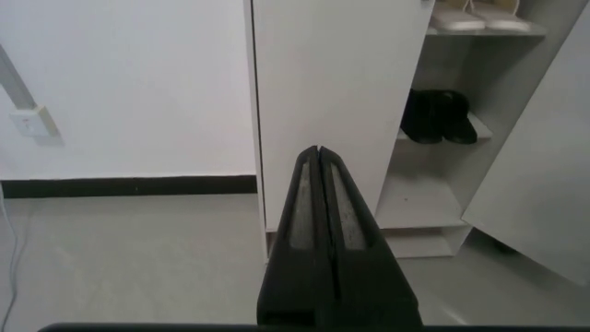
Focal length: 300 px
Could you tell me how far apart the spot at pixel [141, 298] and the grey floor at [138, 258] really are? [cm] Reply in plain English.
My estimate is 11.5cm.

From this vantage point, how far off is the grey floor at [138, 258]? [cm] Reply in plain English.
The grey floor at [138, 258] sits about 81.5cm away.

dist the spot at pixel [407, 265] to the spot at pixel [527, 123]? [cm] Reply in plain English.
Close to 45.9cm.

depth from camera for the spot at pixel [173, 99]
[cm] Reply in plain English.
75.7cm, roughly.

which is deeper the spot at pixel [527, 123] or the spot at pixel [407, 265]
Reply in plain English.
It's the spot at pixel [407, 265].

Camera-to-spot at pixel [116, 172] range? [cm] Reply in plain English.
The depth is 89.3cm.

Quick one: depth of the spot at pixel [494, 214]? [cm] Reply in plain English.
Roughly 67.5cm from the viewpoint.

